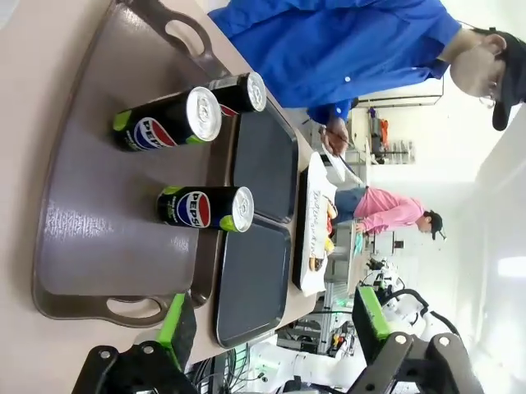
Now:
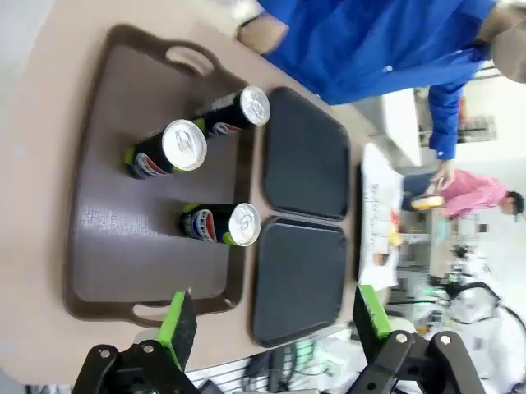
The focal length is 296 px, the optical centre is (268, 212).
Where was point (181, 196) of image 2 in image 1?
[160, 178]
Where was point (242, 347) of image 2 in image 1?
[204, 348]
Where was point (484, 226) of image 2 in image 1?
[400, 243]
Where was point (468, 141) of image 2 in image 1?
[386, 163]
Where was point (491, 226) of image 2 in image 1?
[407, 243]
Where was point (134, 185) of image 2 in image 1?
[117, 159]
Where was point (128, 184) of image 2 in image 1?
[112, 155]
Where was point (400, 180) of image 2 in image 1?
[335, 191]
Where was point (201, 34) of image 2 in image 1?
[195, 15]
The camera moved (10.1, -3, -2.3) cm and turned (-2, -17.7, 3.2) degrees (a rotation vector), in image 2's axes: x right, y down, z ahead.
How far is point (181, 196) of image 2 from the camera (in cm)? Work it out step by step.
Match in image 1: (160, 178)
Lens distortion: too large to triangulate
Estimated depth ~ 41.7 cm
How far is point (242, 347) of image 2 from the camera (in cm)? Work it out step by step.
Match in image 1: (204, 348)
Lens distortion: too large to triangulate
Estimated depth ~ 51.5 cm
